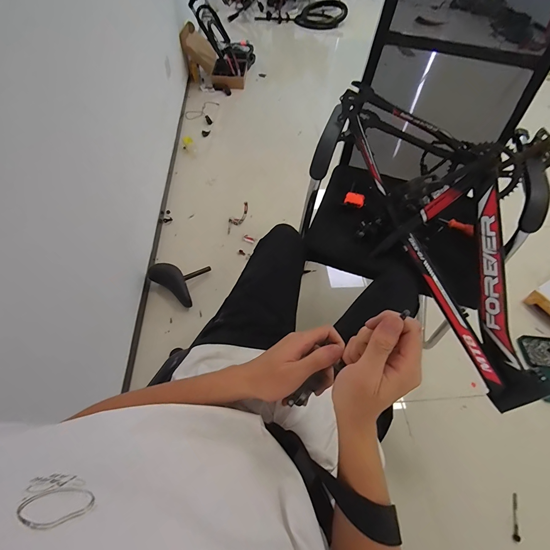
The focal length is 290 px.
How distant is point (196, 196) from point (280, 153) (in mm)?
784

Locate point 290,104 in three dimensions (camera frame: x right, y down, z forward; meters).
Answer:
(0.112, -1.226, 2.101)

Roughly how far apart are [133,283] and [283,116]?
5.524 ft

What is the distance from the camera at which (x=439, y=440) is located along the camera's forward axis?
95.7 centimetres

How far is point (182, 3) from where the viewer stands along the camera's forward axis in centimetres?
202.8

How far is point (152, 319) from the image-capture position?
113.6 centimetres

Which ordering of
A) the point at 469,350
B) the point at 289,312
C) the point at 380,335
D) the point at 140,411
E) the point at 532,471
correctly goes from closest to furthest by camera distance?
the point at 380,335 → the point at 140,411 → the point at 289,312 → the point at 469,350 → the point at 532,471

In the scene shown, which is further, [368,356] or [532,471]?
[532,471]

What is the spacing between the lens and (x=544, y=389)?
620 millimetres

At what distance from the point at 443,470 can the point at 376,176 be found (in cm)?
91.4

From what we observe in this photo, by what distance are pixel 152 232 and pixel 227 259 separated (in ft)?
1.162

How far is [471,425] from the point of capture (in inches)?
38.49

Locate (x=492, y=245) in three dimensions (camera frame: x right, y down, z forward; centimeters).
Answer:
(49.6, -6.7, 66.5)

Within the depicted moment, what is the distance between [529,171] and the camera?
2.260 feet

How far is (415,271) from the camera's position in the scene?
73.0 cm

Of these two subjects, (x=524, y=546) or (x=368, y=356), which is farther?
(x=524, y=546)

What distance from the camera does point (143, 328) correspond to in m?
1.114

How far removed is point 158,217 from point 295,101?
1.368 metres

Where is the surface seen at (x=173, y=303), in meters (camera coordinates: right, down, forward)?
(-0.413, 0.115, 1.182)

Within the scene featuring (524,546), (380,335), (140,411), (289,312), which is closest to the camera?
(380,335)

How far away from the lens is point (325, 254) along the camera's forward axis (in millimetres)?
825

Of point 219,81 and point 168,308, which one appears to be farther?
point 219,81

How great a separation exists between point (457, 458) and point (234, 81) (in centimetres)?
259.9
